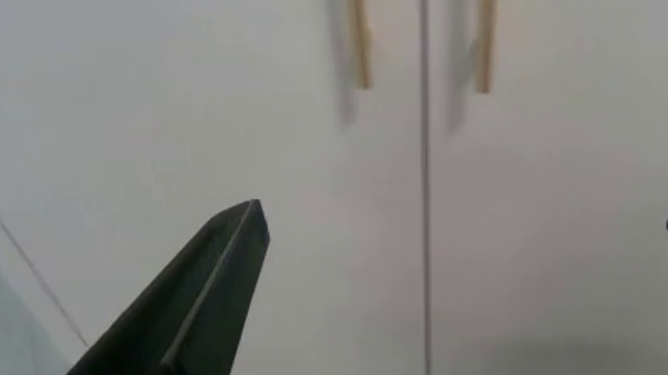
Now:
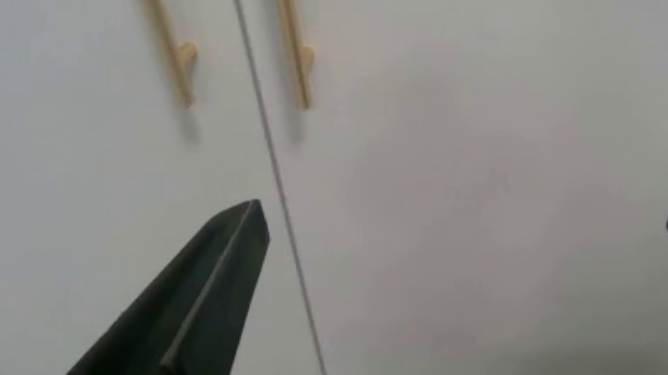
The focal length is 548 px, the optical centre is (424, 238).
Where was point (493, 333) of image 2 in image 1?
[601, 316]
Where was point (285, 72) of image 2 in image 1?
[463, 57]
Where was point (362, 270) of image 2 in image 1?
[489, 254]
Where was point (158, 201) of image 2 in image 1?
[302, 186]
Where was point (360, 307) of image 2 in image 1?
[477, 291]
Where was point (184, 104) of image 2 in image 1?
[359, 87]
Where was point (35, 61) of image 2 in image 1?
[214, 44]
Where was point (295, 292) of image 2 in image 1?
[416, 276]
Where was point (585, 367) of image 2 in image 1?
out of view
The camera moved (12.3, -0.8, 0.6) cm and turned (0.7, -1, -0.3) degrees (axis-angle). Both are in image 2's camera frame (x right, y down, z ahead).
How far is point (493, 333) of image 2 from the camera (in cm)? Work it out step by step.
Same point in image 1: (601, 316)
Lens distortion: small
With the camera's turn undone = (601, 316) rotated by (-0.7, 1, 0.3) degrees = (612, 324)
Disparity in x = 612 - 493 = 119 px
Pixels from centre = 612 - 424 = 188 px
Depth = (focal length · move right - pixels from centre · move ahead) / disparity = (548 · 12.3 - 188 · 0.6) / 119 = (6740.4 - 112.8) / 119 = 6627.6 / 119 = 55.7 cm
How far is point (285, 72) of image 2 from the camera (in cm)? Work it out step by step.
Same point in image 1: (463, 57)
Lens distortion: small
With the camera's turn undone = (463, 57) rotated by (-0.7, 1, 0.3) degrees = (473, 64)
Disparity in x = 473 - 285 = 188 px
Pixels from centre = 473 - 424 = 49 px
Depth = (focal length · move right - pixels from centre · move ahead) / disparity = (548 · 12.3 - 49 · 0.6) / 188 = (6740.4 - 29.4) / 188 = 6711 / 188 = 35.7 cm
